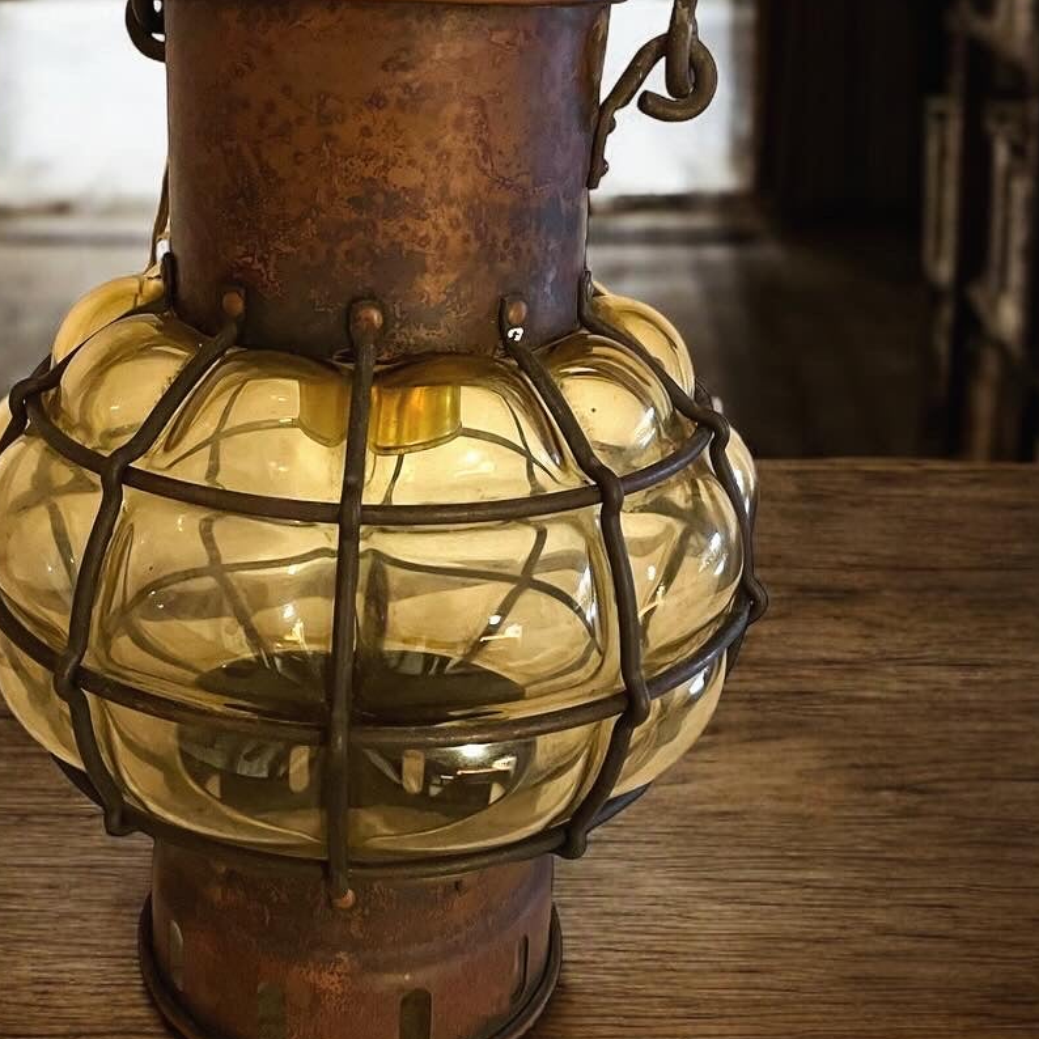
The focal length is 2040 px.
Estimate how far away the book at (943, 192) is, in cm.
375.8
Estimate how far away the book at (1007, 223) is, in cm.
330.7
